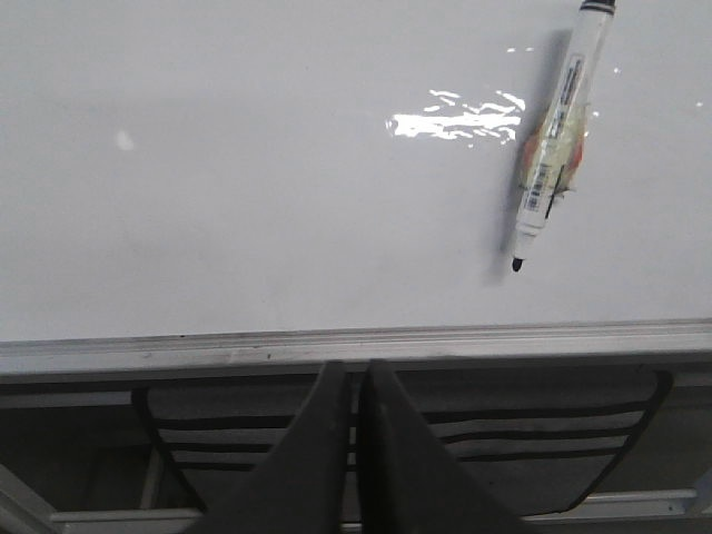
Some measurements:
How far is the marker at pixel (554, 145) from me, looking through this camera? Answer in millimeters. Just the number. 262
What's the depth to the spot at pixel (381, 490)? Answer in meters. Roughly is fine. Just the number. 0.08
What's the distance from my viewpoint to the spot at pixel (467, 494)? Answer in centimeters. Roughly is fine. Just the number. 7
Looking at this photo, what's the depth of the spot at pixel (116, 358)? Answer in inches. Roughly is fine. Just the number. 12
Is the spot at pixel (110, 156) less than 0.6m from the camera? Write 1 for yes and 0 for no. 1
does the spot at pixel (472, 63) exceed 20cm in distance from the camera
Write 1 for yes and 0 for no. 1
